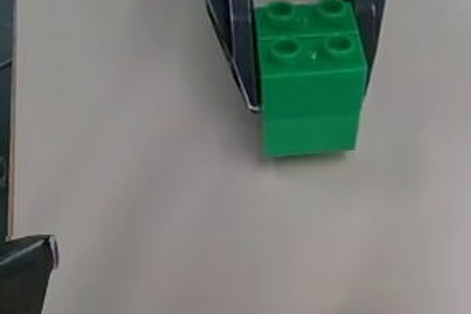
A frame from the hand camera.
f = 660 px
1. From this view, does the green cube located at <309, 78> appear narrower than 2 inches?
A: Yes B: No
A: Yes
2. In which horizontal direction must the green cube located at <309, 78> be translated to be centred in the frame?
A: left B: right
A: left
